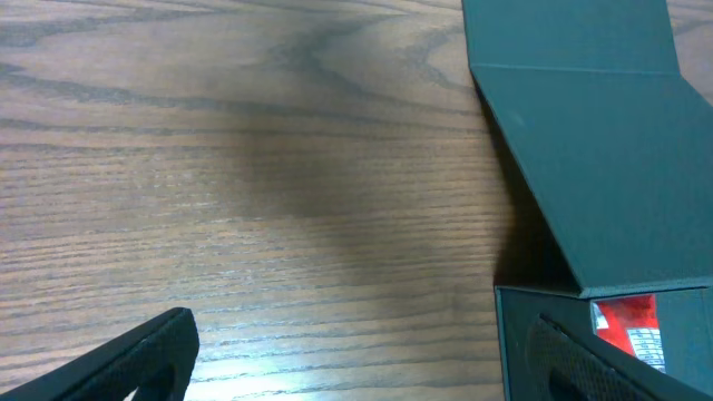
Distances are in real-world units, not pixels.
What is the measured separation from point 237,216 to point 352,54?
14.0 cm

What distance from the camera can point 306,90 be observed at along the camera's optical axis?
0.820 ft

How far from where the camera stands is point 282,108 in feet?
0.802

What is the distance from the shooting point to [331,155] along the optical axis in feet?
0.809

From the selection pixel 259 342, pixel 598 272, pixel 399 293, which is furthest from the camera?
pixel 399 293

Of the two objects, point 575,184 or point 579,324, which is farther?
point 575,184

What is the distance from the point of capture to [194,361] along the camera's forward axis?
0.312ft

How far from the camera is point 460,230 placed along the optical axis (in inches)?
10.12

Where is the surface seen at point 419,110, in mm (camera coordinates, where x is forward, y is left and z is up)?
(264, -44, 66)

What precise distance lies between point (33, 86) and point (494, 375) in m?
0.347

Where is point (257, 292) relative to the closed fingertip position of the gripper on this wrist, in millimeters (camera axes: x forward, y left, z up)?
(129, 62, -23)

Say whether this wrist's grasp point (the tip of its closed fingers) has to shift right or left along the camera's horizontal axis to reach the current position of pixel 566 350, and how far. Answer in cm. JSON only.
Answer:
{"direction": "right", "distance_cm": 4.6}

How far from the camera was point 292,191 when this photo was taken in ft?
0.780

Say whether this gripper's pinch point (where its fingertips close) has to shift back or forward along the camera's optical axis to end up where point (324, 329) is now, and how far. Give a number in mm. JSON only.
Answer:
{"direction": "forward", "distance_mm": 134}

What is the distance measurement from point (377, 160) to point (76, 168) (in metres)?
0.186

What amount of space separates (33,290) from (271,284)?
130mm

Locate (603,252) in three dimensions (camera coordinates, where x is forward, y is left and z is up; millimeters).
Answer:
(202, -137, -29)

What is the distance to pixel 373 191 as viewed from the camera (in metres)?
0.248

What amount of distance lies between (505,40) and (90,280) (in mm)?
333

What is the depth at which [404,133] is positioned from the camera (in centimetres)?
25.9

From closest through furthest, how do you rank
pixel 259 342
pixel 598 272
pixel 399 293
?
pixel 598 272, pixel 259 342, pixel 399 293

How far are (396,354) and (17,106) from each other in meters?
0.277

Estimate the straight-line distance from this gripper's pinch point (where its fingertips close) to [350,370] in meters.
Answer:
0.152

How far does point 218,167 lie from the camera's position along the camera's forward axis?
0.231 meters

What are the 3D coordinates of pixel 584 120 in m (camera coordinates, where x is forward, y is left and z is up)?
(0.266, -0.166, 0.059)

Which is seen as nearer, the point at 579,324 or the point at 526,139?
the point at 579,324

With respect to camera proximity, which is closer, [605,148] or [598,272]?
[598,272]
